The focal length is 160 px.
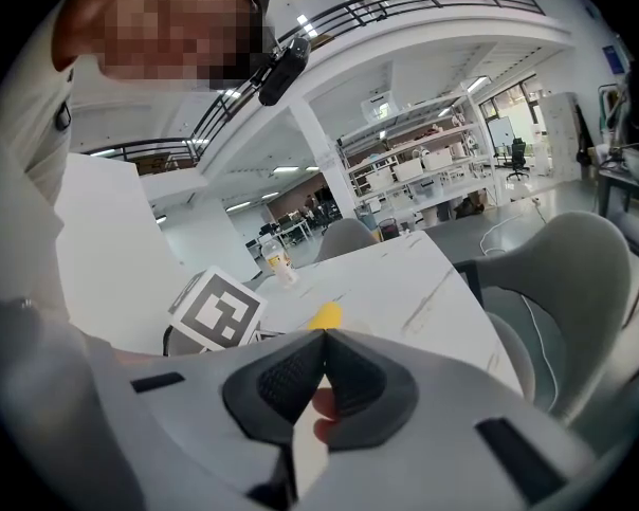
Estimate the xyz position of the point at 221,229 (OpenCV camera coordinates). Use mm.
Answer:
(-2766, -738, 4090)

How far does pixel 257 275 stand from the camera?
4.774 meters

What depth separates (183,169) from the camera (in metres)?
2.305

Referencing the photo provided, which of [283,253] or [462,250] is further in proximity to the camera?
[462,250]

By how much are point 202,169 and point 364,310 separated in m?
3.706

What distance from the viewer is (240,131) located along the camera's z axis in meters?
2.004

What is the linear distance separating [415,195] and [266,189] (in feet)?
15.970

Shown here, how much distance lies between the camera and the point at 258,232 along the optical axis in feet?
18.811

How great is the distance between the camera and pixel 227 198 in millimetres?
4570

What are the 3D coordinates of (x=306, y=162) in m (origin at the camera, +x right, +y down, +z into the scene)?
(-0.459, -3.137, 4.912)

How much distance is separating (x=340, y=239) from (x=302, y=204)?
5162mm

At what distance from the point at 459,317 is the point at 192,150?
14.968 ft

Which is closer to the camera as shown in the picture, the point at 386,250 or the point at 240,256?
the point at 386,250

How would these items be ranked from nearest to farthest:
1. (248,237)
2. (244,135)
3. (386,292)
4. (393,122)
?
1. (386,292)
2. (393,122)
3. (244,135)
4. (248,237)

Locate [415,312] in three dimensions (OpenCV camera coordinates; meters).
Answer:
(0.159, 0.096, 0.233)

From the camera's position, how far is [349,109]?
2.670m

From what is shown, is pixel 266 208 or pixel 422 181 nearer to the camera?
pixel 422 181

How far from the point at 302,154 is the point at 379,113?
341.5cm

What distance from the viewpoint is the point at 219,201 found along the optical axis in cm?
415.1

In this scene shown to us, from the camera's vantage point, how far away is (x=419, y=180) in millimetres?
1746

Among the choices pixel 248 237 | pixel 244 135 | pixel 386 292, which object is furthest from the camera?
pixel 248 237

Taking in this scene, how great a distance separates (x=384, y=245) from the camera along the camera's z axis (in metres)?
0.494

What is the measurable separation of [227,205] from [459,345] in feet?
18.888
